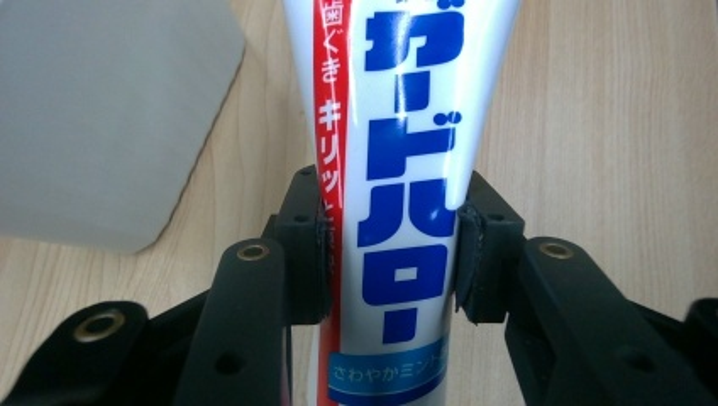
Please compare point <385, 54> and point <93, 68> and say which is nearer to the camera.
point <385, 54>
Which of these two is further from the camera: the toothpaste tube at <398, 170>, point <674, 279>?
point <674, 279>
Kindly provide the distance between the toothpaste tube at <398, 170> and point <300, 181>. Answer in centimeters. Leave out the unit.
3.0
point <698, 249> vs point <300, 181>, which is further away
point <698, 249>
does point <378, 349> sit closer to the lens than point <265, 105> does
Return a boolean.
True
How far do you reckon point <265, 105> is from point <93, 68>, in centimeters? Leave out the unit.
9.1
